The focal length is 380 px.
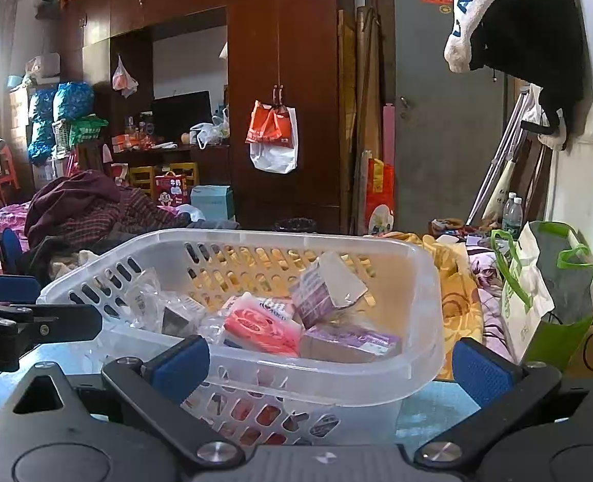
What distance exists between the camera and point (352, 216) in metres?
2.605

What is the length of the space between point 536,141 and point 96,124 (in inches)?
121.69

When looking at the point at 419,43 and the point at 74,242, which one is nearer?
the point at 74,242

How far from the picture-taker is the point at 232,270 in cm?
37.4

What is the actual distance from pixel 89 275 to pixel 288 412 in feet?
0.707

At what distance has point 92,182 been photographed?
1.369m

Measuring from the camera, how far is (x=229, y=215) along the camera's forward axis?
266.2 centimetres

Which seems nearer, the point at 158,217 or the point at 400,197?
the point at 158,217

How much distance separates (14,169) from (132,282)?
3598 mm

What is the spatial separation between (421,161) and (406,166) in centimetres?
11.3

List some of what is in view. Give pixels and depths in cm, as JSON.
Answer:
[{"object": "wardrobe", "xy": [280, 76], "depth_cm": 231.8}]

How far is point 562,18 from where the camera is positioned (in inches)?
32.98

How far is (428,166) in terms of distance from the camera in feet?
8.216

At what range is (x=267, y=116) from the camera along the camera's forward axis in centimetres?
237.8

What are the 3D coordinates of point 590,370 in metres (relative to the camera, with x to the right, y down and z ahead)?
(0.663, 0.296, 0.644)

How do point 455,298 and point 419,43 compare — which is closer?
point 455,298

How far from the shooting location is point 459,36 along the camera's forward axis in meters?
0.927

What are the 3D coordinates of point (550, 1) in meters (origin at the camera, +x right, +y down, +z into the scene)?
(0.785, -0.779, 0.841)
